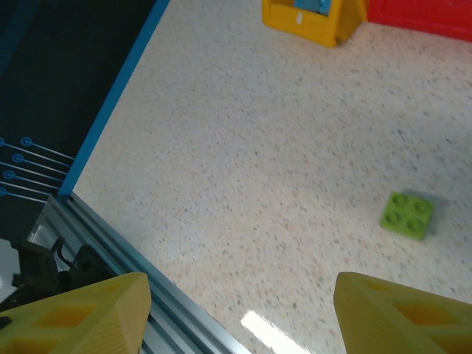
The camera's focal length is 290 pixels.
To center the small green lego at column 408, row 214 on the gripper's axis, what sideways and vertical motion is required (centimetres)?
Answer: right 13.5 centimetres; down 5.4 centimetres
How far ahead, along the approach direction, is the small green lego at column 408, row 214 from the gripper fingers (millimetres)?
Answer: 126 millimetres
